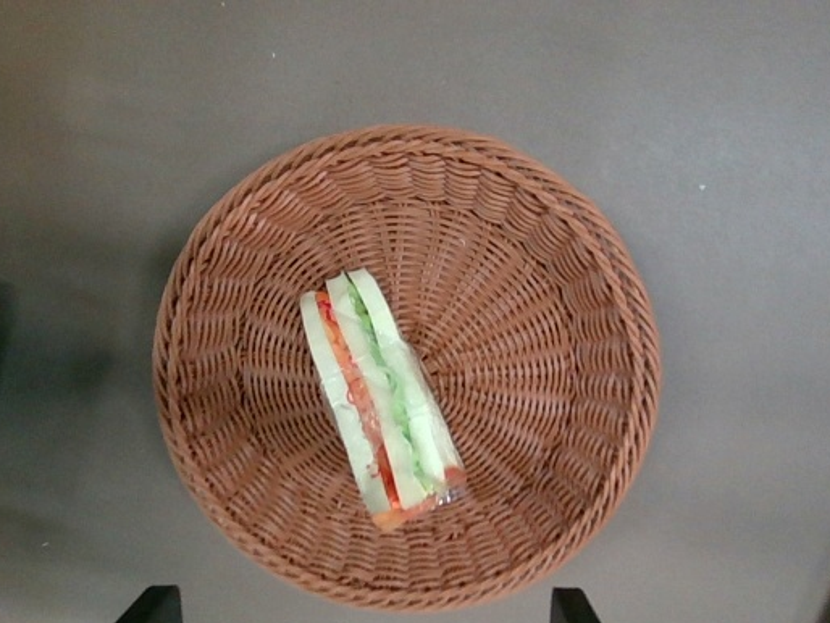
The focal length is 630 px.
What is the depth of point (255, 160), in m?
0.382
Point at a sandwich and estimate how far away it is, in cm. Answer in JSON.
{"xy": [378, 402], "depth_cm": 32.3}
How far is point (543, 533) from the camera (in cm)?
39.7
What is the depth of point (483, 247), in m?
0.378
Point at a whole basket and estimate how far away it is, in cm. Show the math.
Pixel: (543, 323)
Endpoints: (157, 403), (658, 335)
Size in pixels = √((658 - 157)² + (403 - 335)²) = 506 px
Actual size ≈ 29.2 cm
Distance = focal length · actual size / size in pixels = 630 · 29.2 / 506 = 36.4 cm
